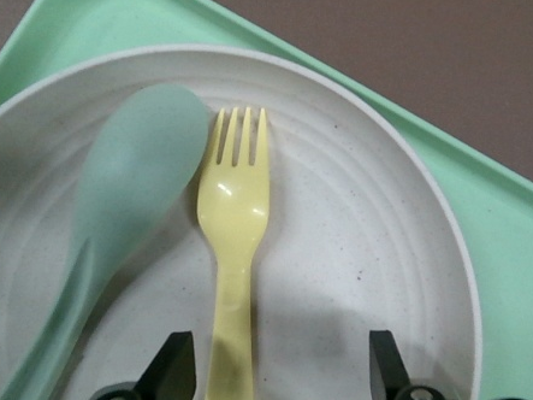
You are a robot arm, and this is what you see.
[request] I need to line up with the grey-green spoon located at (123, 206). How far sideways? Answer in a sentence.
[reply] The sideways correction needed to align the end effector with the grey-green spoon located at (123, 206) is 5.1 cm left.
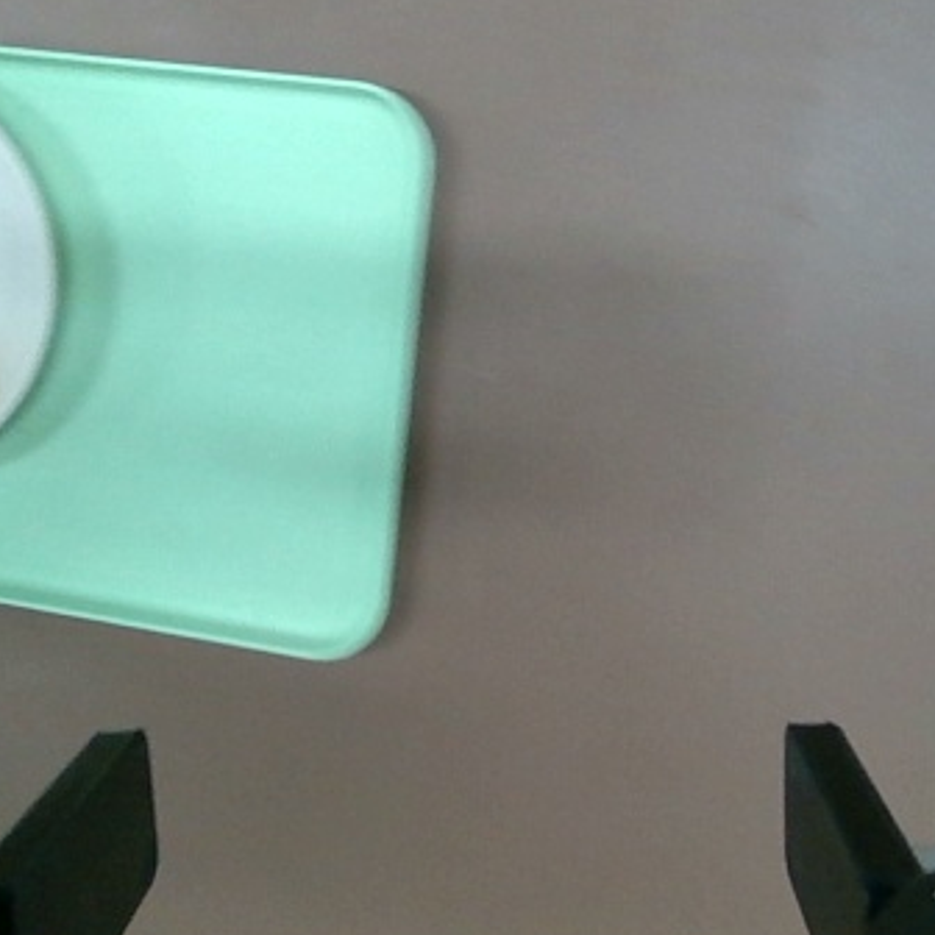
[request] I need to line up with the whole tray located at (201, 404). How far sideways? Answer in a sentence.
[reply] The sideways correction needed to align the end effector with the whole tray located at (201, 404) is 14.5 cm left.
